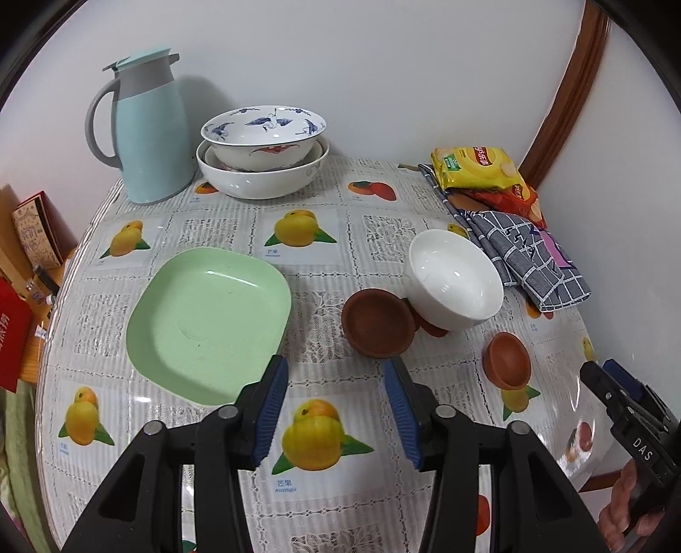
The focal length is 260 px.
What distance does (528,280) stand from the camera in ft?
0.943

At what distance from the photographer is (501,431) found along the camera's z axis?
66 mm

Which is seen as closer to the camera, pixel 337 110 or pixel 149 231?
pixel 149 231

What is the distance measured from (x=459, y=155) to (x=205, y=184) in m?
0.452

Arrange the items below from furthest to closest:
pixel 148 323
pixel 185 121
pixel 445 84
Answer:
1. pixel 445 84
2. pixel 185 121
3. pixel 148 323

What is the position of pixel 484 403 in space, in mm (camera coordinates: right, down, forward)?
(161, 118, 235)

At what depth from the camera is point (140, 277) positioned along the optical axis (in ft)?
0.796

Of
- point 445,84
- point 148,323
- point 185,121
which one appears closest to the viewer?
point 148,323

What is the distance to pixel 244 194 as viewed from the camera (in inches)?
11.84

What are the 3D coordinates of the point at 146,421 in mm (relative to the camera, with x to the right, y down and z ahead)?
(-171, 113, 169)

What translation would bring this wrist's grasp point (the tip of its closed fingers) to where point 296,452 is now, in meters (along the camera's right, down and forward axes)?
(-0.033, 0.094, 0.056)

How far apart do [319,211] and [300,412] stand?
0.834 ft

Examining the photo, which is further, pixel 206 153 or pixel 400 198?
pixel 400 198

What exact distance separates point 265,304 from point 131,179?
30.0 cm

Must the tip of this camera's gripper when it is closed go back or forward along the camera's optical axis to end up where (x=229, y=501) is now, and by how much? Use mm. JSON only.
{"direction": "back", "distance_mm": 88}

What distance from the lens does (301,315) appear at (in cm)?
25.8

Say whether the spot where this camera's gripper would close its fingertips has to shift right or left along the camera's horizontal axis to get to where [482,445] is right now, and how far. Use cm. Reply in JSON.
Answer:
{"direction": "right", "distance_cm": 4.6}

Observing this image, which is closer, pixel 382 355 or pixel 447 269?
pixel 382 355

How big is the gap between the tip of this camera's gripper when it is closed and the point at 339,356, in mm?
114

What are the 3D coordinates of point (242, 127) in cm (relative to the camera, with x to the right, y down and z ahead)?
(-15.4, -27.6, 34.3)

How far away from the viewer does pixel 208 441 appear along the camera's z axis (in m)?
0.060

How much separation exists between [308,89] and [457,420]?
487 millimetres

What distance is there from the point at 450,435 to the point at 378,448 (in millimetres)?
163

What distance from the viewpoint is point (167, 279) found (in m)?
0.218

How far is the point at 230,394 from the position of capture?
192 millimetres

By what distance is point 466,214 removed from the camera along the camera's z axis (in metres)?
0.380

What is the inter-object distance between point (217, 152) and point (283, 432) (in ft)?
1.084
